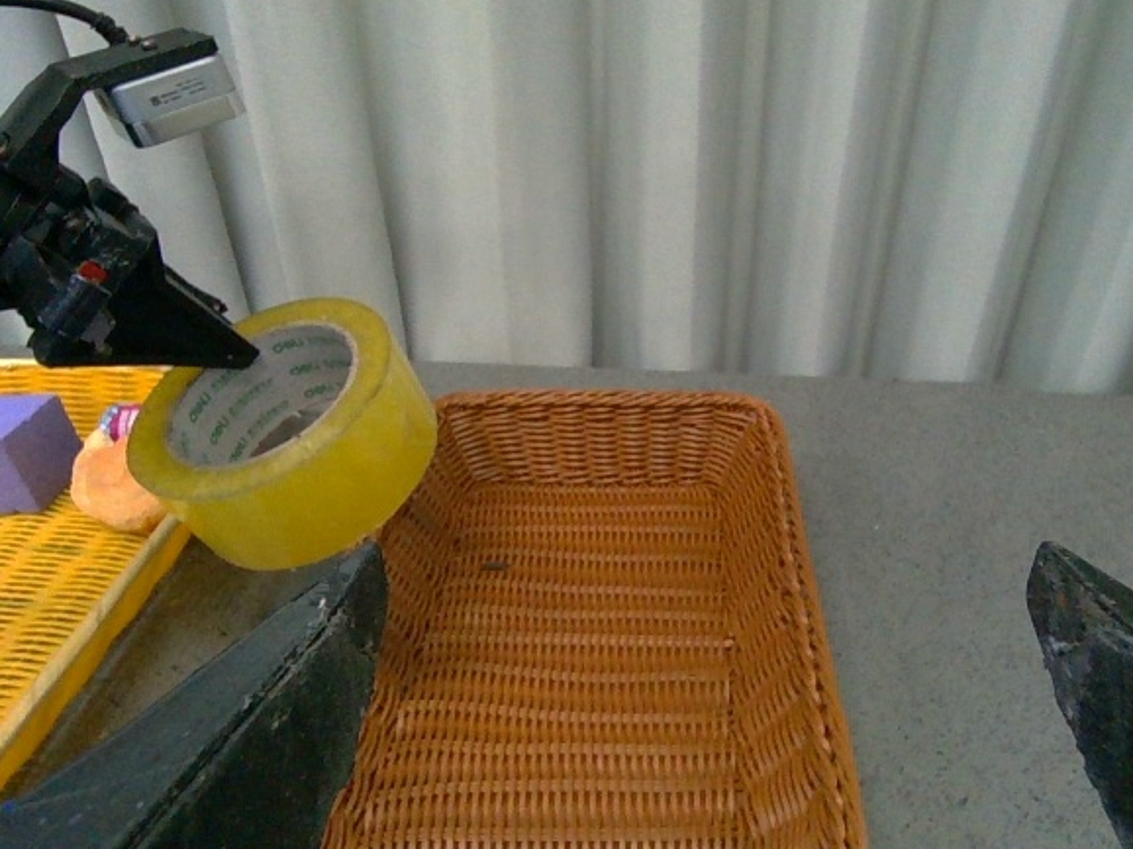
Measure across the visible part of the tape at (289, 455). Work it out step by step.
True span ≈ 10.1 cm
Edge pixels: (177, 515), (405, 359)
Span in pixels = sqrt((405 - 177)^2 + (515 - 359)^2) = 276 px
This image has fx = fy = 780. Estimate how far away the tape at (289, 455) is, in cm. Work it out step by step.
Distance from the camera = focal length * true span / span in pixels = 780 * 10.1 / 276 = 28.5 cm
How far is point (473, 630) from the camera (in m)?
0.43
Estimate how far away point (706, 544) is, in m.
0.50
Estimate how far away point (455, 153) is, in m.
0.63
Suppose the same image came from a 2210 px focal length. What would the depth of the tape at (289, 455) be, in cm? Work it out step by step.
Distance from the camera = focal length * true span / span in pixels = 2210 * 10.1 / 276 = 80.9 cm
